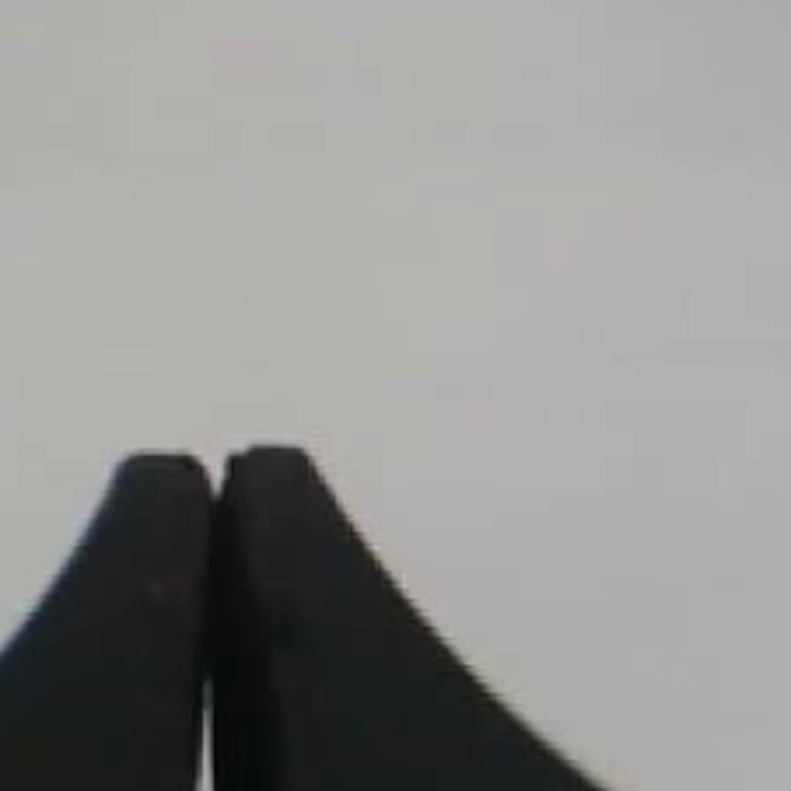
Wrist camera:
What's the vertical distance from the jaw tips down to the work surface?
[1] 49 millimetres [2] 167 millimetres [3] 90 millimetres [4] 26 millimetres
2
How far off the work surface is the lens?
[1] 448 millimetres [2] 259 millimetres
2
